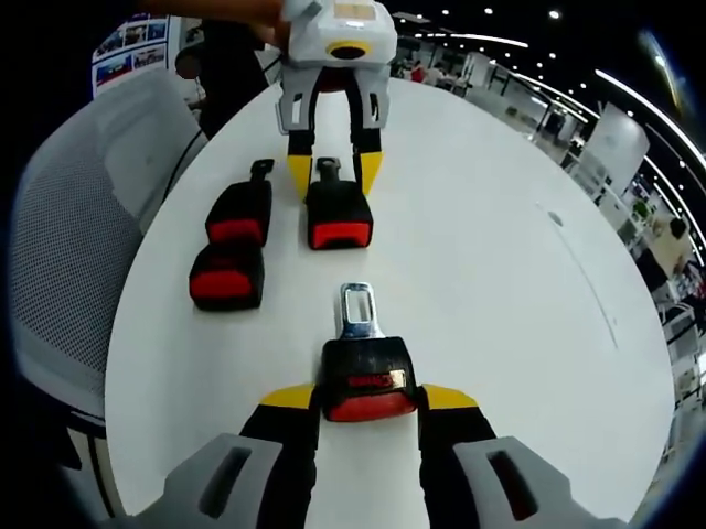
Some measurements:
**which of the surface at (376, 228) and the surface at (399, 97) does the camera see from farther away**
surface at (399, 97)

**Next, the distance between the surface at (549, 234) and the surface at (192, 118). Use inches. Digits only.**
25.1

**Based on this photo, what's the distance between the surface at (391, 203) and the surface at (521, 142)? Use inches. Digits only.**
34.5

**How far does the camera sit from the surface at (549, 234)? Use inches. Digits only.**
11.1

